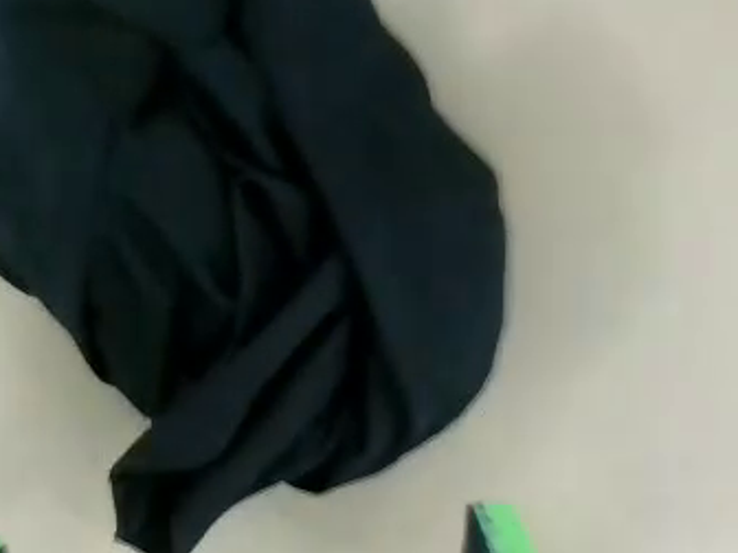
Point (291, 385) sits 10.5 in from the camera.
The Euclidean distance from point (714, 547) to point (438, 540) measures 5.7 in.
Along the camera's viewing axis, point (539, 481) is 13.9 in out.
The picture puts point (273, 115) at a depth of 10.1 in.
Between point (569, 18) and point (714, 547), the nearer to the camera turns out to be point (569, 18).
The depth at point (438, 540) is 14.1 in.
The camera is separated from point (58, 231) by 10.0 in.
